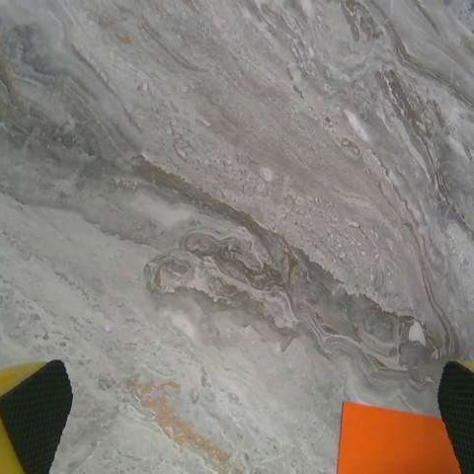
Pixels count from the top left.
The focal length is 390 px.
Side offset from my fingertips to the sheet located at (392, 438)?
Probably 10.0 centimetres right.

In this camera frame, is the sheet located at (392, 438) above or below where the gripper is pointing, i.e. should it move up or down?
Head down to aim at the sheet located at (392, 438).

How much further along its pointing direction must the tool tip go to reach the level of the sheet located at (392, 438)?
Around 11.8 centimetres forward.

